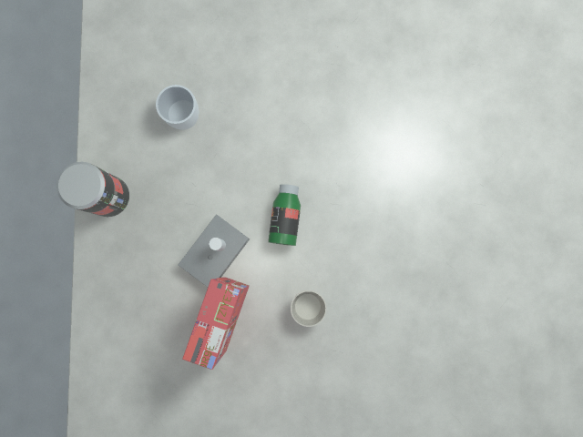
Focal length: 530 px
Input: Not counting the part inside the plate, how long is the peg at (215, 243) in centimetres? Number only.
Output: 4.8
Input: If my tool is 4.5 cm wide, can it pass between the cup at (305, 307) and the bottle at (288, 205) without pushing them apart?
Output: Yes.
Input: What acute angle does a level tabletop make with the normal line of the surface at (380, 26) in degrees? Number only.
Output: 90
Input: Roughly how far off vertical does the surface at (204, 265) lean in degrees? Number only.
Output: 90
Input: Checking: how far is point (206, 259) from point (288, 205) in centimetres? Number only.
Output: 15.0
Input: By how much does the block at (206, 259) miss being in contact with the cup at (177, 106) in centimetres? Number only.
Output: 14.5
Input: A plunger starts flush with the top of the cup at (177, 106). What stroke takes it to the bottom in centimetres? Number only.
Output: 5.3
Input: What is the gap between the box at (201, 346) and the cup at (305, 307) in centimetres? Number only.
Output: 7.0
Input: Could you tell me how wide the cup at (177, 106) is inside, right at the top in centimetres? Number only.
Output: 5.4
